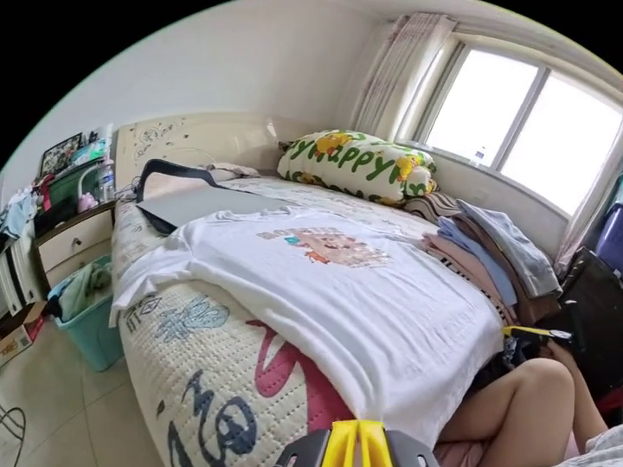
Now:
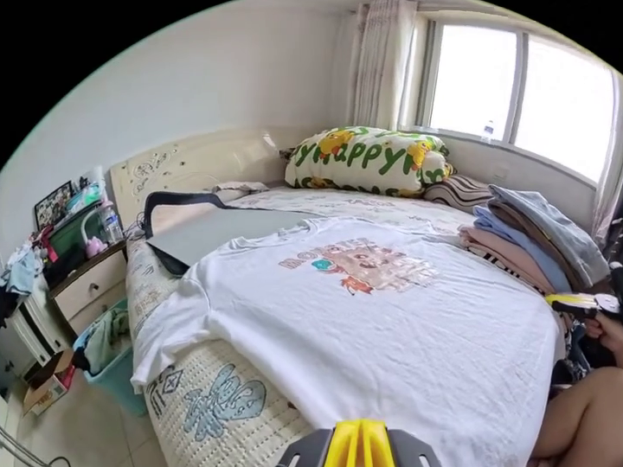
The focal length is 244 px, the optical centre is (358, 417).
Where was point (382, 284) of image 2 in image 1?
[338, 260]
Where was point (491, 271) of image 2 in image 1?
[442, 270]
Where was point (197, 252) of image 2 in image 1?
[185, 217]
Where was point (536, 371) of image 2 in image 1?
[458, 337]
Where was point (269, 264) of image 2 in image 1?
[248, 233]
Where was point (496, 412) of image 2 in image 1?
[412, 351]
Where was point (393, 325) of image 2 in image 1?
[340, 285]
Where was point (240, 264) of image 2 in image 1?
[223, 230]
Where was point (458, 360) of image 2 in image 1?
[387, 314]
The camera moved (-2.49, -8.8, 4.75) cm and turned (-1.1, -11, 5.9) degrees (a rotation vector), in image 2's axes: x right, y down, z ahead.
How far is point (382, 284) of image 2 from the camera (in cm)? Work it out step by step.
Match in image 1: (338, 260)
Lens distortion: too large to triangulate
Depth by eye ≈ 33.2 cm
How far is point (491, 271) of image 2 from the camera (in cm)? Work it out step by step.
Match in image 1: (442, 270)
Lens distortion: too large to triangulate
Depth by eye ≈ 42.6 cm
